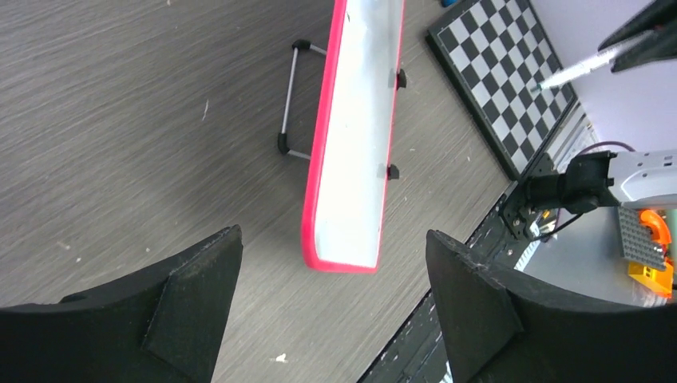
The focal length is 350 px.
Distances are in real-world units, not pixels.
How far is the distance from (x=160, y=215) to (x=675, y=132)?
0.951 meters

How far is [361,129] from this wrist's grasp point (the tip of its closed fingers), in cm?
13.3

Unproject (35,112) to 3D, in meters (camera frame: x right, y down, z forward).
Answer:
(-0.274, -0.074, 0.309)

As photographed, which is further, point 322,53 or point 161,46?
point 322,53

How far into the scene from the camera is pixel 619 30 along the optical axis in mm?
239

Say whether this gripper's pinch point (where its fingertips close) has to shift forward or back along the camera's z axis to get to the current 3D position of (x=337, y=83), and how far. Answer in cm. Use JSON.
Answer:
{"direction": "forward", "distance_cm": 3.0}

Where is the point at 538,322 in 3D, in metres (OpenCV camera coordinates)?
(0.038, 0.025, 0.065)

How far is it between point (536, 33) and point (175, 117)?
706 millimetres

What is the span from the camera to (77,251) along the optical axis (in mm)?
313

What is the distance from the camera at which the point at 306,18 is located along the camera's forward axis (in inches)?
18.03

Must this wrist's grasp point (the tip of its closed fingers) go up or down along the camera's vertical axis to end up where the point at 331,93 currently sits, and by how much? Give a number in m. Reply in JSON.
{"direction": "up", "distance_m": 0.068}

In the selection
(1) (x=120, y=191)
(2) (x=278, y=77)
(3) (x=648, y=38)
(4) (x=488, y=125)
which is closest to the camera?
(3) (x=648, y=38)

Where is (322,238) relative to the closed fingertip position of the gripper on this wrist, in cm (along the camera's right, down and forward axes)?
(-0.6, 0.5, 2.6)

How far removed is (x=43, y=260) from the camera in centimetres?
30.0

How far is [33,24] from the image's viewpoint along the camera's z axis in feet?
1.035

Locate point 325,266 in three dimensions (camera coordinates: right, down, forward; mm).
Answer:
(-7, 40, 189)

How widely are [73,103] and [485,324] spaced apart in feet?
1.284

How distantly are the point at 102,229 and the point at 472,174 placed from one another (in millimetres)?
523

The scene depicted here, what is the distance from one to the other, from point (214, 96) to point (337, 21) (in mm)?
250

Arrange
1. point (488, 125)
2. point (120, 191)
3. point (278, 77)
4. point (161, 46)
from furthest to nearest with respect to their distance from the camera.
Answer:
point (488, 125), point (278, 77), point (161, 46), point (120, 191)

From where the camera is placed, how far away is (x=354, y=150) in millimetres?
245

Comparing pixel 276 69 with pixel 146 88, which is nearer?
pixel 146 88

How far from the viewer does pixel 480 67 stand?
1.942 feet

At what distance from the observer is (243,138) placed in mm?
400

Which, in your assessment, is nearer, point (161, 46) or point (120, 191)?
point (120, 191)

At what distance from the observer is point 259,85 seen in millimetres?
416

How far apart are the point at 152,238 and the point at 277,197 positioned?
13.9 cm
